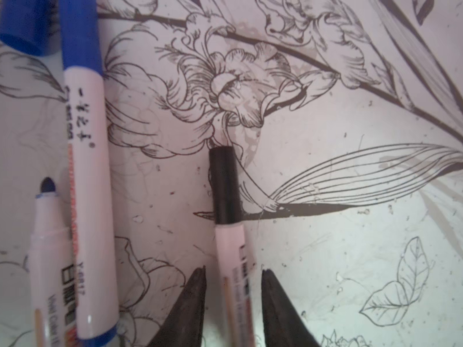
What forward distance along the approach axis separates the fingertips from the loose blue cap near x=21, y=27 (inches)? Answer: 1 in.
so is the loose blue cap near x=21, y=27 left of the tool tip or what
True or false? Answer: True.
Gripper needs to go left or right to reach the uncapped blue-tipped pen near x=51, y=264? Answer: Left.
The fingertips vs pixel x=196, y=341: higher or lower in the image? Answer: Higher.
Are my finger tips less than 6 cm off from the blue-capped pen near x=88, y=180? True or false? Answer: False.
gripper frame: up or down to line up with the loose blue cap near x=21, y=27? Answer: Up.
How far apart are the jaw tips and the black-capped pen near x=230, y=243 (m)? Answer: 0.02 m.
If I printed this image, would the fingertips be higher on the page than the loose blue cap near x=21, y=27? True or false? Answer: False.
